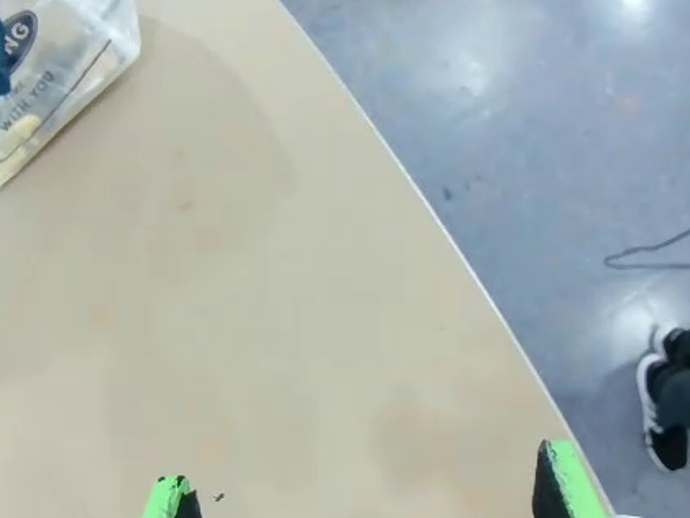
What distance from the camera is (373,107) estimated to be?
160.3 cm

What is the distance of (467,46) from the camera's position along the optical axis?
161.7cm

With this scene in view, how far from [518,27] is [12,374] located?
1.582 m

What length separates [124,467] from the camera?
0.491 meters

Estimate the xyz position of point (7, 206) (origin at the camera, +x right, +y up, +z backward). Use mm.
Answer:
(-379, 67, -600)

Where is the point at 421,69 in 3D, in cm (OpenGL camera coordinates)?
(21.7, 53.0, -161.6)

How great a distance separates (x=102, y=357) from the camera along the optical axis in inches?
20.74

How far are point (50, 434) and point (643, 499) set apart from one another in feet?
4.234

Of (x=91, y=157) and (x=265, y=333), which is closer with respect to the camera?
(x=265, y=333)

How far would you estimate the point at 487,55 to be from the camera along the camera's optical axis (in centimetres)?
160.0

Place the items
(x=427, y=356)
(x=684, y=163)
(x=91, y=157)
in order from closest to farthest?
1. (x=427, y=356)
2. (x=91, y=157)
3. (x=684, y=163)

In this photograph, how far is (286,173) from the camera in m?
0.553

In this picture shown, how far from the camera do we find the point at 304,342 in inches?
19.73

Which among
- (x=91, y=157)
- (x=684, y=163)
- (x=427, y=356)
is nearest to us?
(x=427, y=356)

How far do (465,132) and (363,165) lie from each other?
3.523 feet

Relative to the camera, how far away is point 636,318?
1345mm

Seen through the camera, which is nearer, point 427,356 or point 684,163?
point 427,356

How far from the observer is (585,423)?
1.296 metres

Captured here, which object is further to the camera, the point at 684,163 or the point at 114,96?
the point at 684,163

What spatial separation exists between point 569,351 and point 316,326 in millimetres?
1027

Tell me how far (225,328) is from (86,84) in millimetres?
315

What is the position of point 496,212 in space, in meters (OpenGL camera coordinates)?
(0.381, 0.119, -1.470)

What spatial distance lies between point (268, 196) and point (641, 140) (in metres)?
1.295
